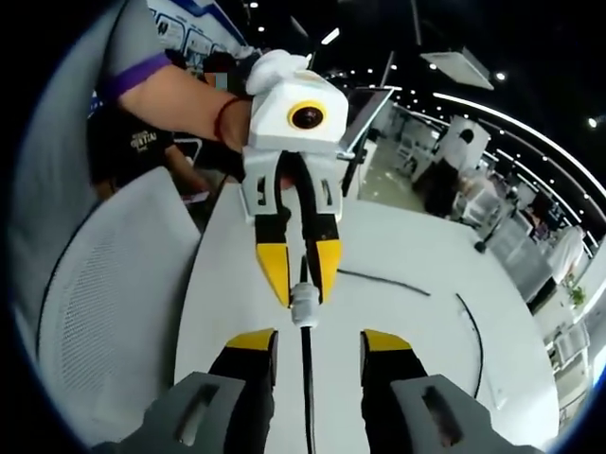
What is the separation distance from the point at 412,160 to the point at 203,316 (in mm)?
4789

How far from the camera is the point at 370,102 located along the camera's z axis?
50.5 centimetres

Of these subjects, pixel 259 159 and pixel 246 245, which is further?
pixel 246 245

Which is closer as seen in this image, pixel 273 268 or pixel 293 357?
pixel 273 268

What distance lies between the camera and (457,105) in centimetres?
326.7

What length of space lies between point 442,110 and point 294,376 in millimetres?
5907

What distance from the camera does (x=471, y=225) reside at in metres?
2.109

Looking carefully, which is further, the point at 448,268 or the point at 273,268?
the point at 448,268

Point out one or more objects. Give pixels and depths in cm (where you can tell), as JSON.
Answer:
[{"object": "gland", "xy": [305, 308], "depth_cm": 13.4}, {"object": "cable", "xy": [307, 378]}]

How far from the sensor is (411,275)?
43.3 cm

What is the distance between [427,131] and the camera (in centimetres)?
391.5

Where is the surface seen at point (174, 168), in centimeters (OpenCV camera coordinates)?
(-65.9, -32.0, 76.9)

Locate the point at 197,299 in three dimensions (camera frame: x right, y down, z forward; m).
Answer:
(-0.175, 0.099, 0.263)

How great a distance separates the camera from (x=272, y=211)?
151 millimetres

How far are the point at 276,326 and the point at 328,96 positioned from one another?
0.285 metres

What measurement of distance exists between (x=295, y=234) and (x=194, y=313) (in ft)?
0.884

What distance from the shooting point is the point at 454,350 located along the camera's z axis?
0.284 metres

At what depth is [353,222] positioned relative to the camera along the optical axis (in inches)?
21.32
